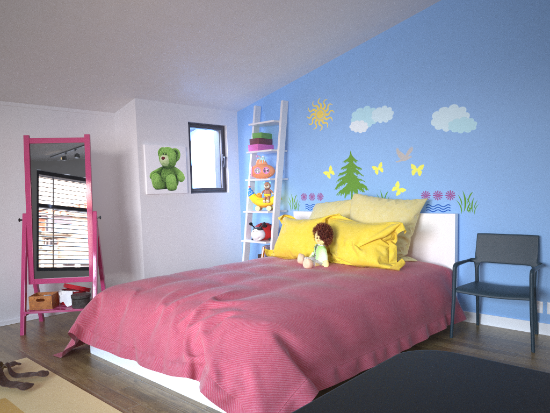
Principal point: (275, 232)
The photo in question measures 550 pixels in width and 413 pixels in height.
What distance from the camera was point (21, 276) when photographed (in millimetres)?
3568

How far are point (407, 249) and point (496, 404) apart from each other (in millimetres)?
3062

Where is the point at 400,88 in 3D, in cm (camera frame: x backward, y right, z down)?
(-375, 99, -114)

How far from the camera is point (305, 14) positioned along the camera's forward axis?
3293 millimetres

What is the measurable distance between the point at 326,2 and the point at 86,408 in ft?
9.33

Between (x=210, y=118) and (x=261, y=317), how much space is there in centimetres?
305

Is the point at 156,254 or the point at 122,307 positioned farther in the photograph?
the point at 156,254

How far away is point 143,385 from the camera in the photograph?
2532mm

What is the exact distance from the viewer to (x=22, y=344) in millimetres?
3295

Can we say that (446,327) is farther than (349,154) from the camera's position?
No

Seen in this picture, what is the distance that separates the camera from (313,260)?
341cm

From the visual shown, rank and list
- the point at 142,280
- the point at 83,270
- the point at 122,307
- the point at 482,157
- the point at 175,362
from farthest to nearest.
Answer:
1. the point at 83,270
2. the point at 482,157
3. the point at 142,280
4. the point at 122,307
5. the point at 175,362

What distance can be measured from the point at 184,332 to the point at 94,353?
3.42ft

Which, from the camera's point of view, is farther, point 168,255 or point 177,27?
point 168,255

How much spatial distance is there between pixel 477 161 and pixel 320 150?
55.3 inches

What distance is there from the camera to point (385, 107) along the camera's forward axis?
12.6ft

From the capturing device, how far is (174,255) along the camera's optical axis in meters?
4.52

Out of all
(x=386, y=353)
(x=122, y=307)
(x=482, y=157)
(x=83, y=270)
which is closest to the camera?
(x=386, y=353)

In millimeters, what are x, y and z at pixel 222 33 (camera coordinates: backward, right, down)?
(-3332, -371, -1393)

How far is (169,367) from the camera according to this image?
7.47 feet

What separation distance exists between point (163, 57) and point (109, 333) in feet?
6.65

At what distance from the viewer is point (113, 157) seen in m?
4.41

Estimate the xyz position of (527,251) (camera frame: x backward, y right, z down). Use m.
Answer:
(-3.17, 1.68, 0.12)
